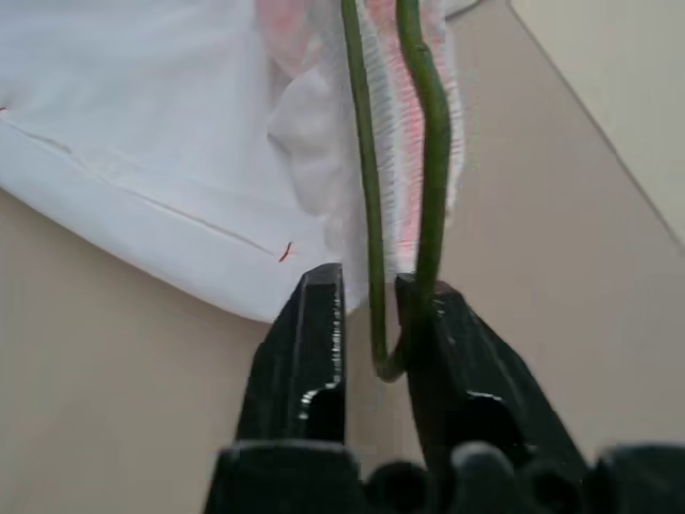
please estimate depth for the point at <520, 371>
6.6 cm
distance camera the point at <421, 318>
7.5 cm
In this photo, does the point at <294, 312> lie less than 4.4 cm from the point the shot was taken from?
no
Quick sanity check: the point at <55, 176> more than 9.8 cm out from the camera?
yes
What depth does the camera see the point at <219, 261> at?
17.9 cm
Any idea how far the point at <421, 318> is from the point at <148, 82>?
19.7 cm
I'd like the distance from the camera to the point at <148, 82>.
20.8 cm
